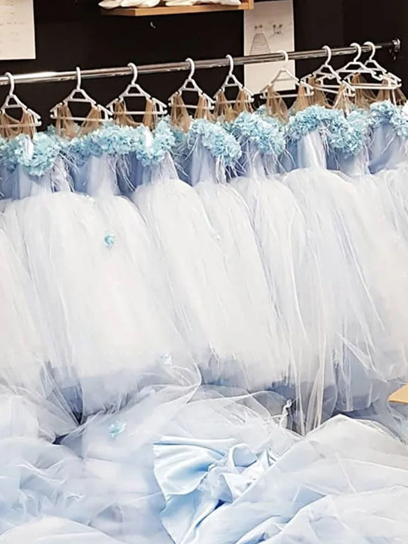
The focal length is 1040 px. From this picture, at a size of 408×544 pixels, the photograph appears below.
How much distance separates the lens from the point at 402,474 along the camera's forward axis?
2638 mm

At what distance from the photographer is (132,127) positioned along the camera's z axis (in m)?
2.96

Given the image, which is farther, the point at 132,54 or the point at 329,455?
the point at 132,54

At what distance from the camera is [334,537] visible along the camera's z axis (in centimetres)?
242

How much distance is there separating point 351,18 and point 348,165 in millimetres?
712

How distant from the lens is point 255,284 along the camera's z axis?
9.90 feet

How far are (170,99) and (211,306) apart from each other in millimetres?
669

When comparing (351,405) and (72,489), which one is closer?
(72,489)

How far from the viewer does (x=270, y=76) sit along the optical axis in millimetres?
3637

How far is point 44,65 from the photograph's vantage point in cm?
317

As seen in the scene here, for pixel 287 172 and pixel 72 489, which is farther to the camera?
pixel 287 172

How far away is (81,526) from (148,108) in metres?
1.24

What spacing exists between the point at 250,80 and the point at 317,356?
3.50 ft

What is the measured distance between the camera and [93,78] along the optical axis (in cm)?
312

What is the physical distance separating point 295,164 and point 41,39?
2.85 ft

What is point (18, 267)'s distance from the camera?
2763mm

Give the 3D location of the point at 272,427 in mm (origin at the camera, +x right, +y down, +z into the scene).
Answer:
(188, 430, 2842)

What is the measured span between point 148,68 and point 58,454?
1122mm

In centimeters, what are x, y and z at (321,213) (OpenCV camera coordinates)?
(36, -18, 317)

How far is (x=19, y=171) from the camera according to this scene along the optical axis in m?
2.84

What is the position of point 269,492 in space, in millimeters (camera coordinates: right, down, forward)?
(163, 551, 2573)
